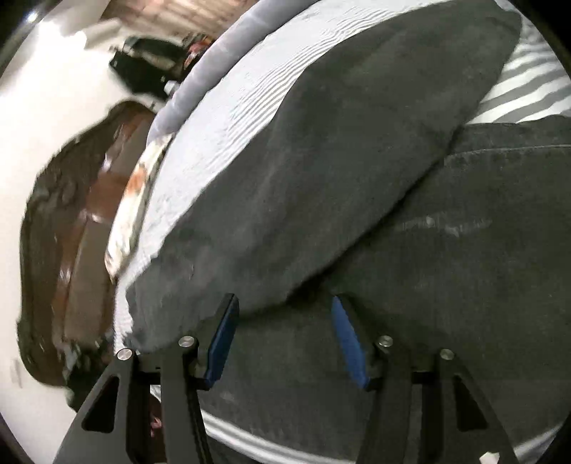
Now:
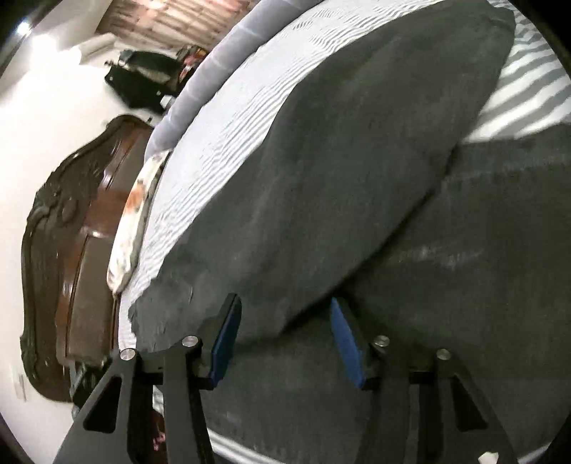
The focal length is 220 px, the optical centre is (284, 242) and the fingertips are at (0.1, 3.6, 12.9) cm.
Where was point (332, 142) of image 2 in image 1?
[338, 124]
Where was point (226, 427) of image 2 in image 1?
[222, 409]
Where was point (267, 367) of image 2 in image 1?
[268, 342]
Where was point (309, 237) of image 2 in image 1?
[314, 209]
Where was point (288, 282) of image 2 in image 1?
[293, 252]
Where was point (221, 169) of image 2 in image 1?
[226, 150]
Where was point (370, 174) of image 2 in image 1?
[375, 150]
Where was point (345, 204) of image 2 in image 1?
[350, 179]
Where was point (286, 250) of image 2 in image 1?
[290, 223]
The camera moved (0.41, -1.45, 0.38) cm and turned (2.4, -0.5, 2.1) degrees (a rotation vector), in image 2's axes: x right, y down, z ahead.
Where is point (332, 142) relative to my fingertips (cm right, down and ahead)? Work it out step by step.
Same point in image 1: (338, 124)
Lens distortion: too large to triangulate
Estimated depth ≈ 12.5 cm
Right of the camera ≈ 3.0 cm
Down from the camera ≈ -6.3 cm
From the fingertips = (right, down, depth) - fingertips = (3.0, -6.3, 12.5) - (0.1, 3.6, 12.9) = (2.9, -9.9, -0.4) cm
Would the fingertips close on that exact spot? no
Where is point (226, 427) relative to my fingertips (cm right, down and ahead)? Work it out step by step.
Same point in image 1: (222, 409)
Lens distortion: too large to triangulate
Estimated depth ≈ 13.6 cm
Right of the camera ≈ -5.1 cm
Down from the camera ≈ 16.2 cm
From the fingertips = (right, down, depth) - fingertips = (-5.1, 16.2, 13.6) - (0.1, 3.6, 12.9) = (-5.2, 12.6, 0.7) cm
Would the fingertips close on that exact spot? no
